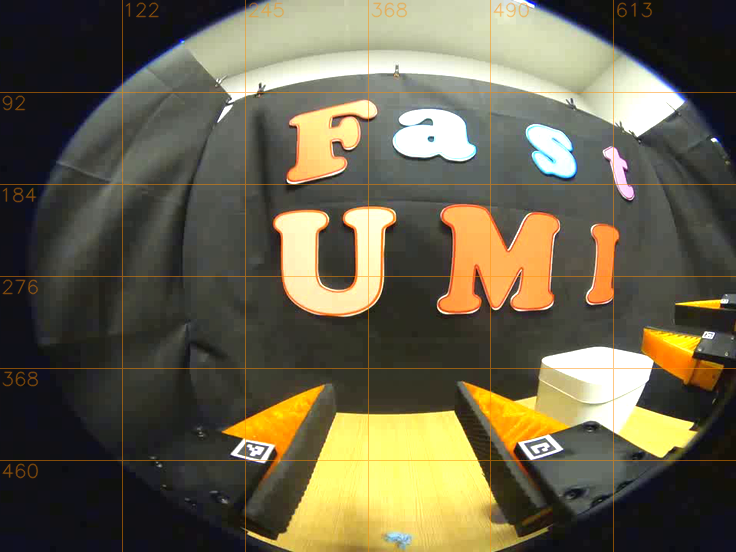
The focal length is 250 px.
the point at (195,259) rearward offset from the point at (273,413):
45.1 centimetres
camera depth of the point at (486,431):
7.9 centimetres
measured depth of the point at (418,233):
60.5 centimetres
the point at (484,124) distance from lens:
57.0 centimetres
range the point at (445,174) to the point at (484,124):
27.9 centimetres
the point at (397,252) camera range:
61.2 centimetres
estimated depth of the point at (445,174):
59.0 centimetres
